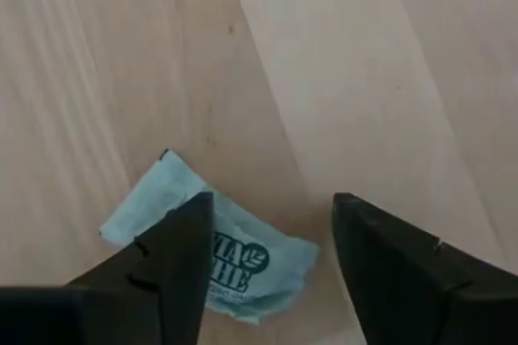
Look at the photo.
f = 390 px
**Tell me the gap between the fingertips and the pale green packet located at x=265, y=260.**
0.6 in.

